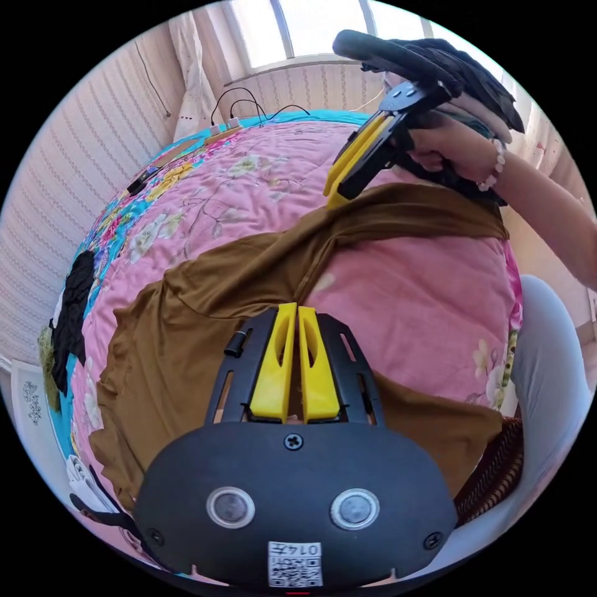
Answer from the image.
(1) From the camera's point of view, is point [231, 273] more than 10 cm away? Reply YES or NO.
Solution: YES
(2) what is distance between point [410, 413] and point [174, 224]
Solution: 46.4 cm
(3) So how far away from us is point [301, 240] in this picture?
Solution: 20.6 cm
(4) How much more distant from the viewpoint is point [255, 216] than point [410, 413]?
Solution: 11.4 cm
(5) Of point [174, 224] and point [397, 224], which sits deeper in the scene?
Solution: point [174, 224]
(6) So how far away from us is point [396, 407] in this picture?
Solution: 13.3 cm
(7) Please give distance of point [301, 240] from point [231, 273].
Solution: 9.6 cm
